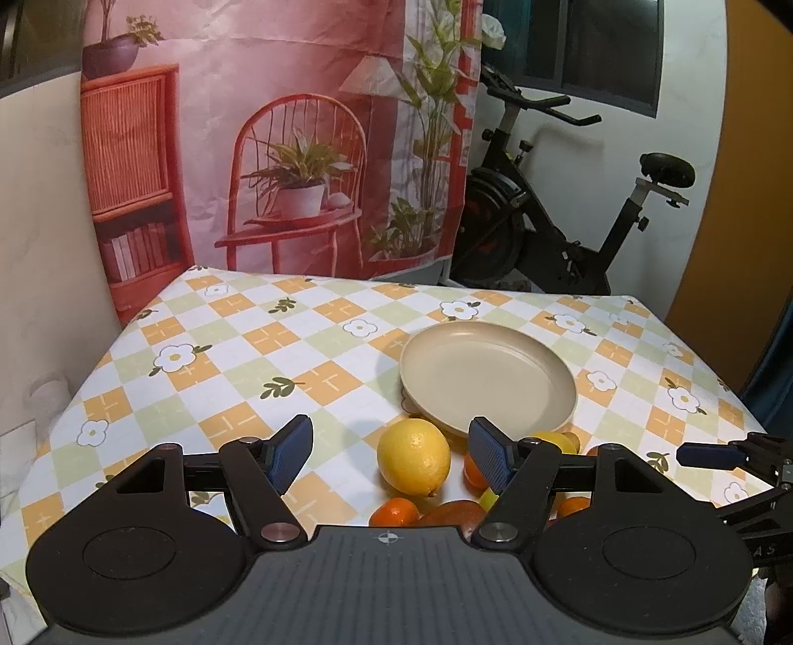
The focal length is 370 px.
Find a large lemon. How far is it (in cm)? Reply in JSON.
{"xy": [414, 455], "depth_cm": 26.0}
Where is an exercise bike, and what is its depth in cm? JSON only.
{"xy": [494, 242], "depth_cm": 145.3}
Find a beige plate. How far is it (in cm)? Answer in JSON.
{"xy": [461, 370], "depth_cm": 41.2}
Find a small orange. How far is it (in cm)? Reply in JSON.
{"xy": [397, 511], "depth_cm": 23.3}
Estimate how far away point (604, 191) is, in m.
1.264
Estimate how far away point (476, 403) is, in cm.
37.0
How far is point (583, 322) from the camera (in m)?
0.545
